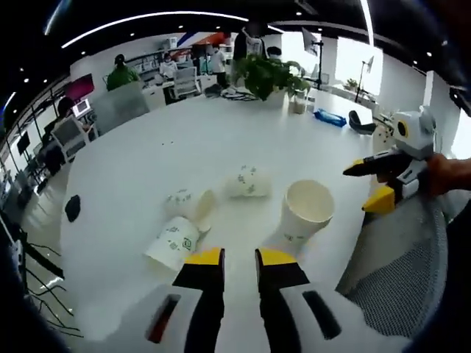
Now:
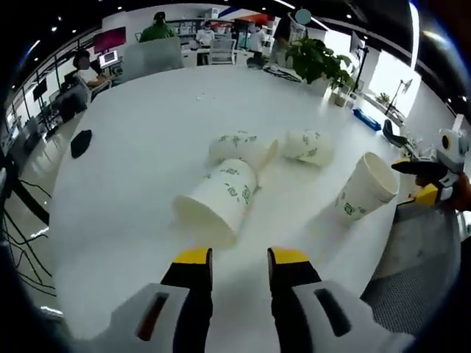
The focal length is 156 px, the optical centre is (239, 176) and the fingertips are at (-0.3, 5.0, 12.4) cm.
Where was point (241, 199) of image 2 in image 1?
[181, 249]
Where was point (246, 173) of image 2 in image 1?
[185, 228]
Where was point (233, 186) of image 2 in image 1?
[174, 241]
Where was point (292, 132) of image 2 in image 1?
[230, 174]
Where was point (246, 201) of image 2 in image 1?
[189, 249]
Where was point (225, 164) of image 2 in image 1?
[172, 222]
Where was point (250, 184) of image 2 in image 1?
[190, 235]
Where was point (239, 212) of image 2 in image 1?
[182, 258]
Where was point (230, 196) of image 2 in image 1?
[172, 250]
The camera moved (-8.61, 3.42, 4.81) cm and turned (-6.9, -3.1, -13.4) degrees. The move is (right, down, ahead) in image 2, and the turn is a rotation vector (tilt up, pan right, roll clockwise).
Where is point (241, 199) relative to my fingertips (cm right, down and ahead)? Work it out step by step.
In image 1: (181, 249)
Lens distortion: too large to triangulate
Estimated depth ≈ 14.8 cm
Right of the camera = (x - centre x) × depth / focal length = (241 - 239) × 14.8 / 156 = 0.2 cm
Down from the camera = (y - centre y) × depth / focal length = (199 - 176) × 14.8 / 156 = 2.2 cm
Offset = (right, down, depth) - fingertips = (0.2, 2.2, 14.8) - (-0.3, 5.0, 12.4) = (0.5, -2.8, 2.4) cm
If I closed now, would that point be between the fingertips? no
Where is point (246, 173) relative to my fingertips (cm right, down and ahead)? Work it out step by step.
In image 1: (185, 228)
Lens distortion: too large to triangulate
Estimated depth ≈ 17.0 cm
Right of the camera = (x - centre x) × depth / focal length = (246 - 239) × 17.0 / 156 = 0.8 cm
Down from the camera = (y - centre y) × depth / focal length = (173 - 176) × 17.0 / 156 = -0.3 cm
Offset = (right, down, depth) - fingertips = (0.8, -0.3, 17.0) - (-0.3, 5.0, 12.4) = (1.1, -5.3, 4.6) cm
If I closed now, would that point be between the fingertips? no
